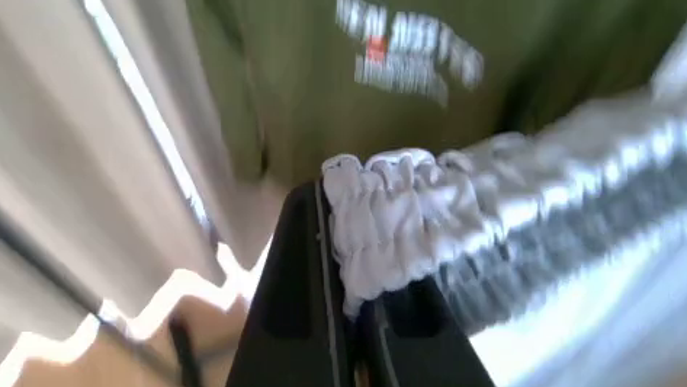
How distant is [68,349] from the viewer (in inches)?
40.09

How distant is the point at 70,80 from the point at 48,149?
4.85 inches

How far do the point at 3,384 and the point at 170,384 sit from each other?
399 mm

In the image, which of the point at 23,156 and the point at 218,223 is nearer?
the point at 23,156

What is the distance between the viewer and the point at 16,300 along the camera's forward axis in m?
0.82

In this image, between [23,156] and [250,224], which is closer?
[23,156]

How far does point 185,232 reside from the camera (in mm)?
896

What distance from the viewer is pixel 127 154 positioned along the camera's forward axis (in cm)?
70.7

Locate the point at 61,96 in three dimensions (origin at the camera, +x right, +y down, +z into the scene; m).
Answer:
(-0.377, -0.130, 0.602)

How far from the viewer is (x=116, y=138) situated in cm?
67.8

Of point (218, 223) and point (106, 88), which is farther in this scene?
point (218, 223)

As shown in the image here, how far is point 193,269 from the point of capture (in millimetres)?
1021

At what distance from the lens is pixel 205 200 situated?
2.767 ft

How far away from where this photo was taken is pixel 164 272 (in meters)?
1.03

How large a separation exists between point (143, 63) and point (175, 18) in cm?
7.1

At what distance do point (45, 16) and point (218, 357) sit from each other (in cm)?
76.7

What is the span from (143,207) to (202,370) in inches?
16.29

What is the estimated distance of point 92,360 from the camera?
1014 mm

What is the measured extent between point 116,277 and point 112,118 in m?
0.40

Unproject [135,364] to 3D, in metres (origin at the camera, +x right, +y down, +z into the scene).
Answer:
(-0.472, 0.387, 1.013)

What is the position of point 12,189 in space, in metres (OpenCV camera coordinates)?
(-0.472, -0.006, 0.628)
